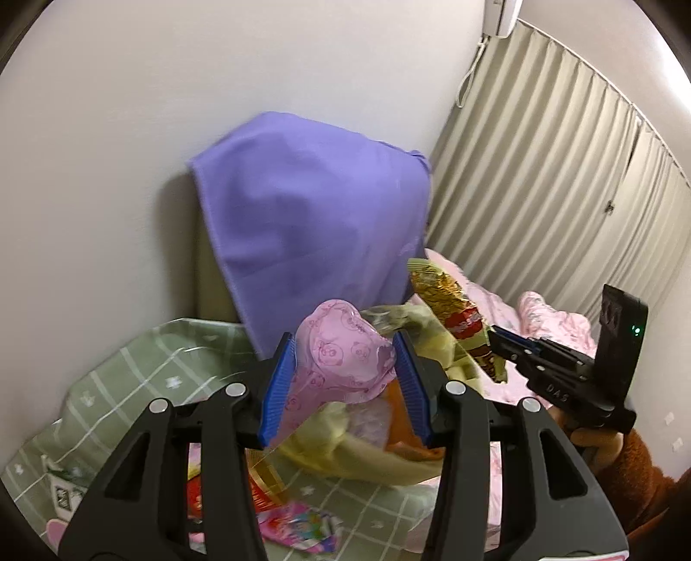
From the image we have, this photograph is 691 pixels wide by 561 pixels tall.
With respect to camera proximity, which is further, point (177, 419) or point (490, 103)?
point (490, 103)

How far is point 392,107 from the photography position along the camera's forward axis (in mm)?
559

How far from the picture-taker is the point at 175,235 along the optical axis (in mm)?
227

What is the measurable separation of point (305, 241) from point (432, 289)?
0.144 metres

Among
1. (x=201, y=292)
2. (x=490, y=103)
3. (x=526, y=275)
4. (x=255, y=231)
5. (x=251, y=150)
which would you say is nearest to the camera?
(x=251, y=150)

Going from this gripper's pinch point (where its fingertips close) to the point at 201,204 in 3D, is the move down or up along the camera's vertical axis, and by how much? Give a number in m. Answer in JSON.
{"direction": "up", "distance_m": 0.096}

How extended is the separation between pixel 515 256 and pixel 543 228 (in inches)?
12.75

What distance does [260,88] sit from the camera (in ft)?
0.697

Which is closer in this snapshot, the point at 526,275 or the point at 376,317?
the point at 376,317

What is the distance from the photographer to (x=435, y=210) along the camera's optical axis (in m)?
1.873

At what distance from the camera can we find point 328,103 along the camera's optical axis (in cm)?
33.2

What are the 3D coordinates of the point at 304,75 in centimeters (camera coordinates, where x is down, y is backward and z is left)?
(-24.4, -25.2, 4.7)

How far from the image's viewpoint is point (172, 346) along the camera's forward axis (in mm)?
243

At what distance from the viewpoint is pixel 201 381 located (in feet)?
0.782

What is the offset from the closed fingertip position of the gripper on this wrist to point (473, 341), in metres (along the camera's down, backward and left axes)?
(0.022, -0.075, -0.113)

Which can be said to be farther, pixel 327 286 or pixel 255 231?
pixel 327 286

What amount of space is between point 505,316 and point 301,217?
154.4 cm

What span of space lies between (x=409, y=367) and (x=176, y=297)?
0.282 m

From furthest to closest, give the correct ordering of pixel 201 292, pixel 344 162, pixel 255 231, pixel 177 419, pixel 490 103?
pixel 490 103 → pixel 344 162 → pixel 201 292 → pixel 255 231 → pixel 177 419

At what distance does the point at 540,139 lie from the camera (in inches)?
50.16

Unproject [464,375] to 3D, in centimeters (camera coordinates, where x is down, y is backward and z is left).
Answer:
(12.9, -30.1, -15.8)

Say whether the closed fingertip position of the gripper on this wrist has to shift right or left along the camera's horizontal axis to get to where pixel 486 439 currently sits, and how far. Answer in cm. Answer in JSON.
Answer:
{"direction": "right", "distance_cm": 3.7}

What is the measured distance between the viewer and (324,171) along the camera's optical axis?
0.281m

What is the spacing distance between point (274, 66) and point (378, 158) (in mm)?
288

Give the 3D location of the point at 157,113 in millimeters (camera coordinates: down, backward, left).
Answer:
(-125, -136, 142)

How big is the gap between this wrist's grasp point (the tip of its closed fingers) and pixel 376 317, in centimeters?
19.3

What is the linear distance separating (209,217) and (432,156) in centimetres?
187.8
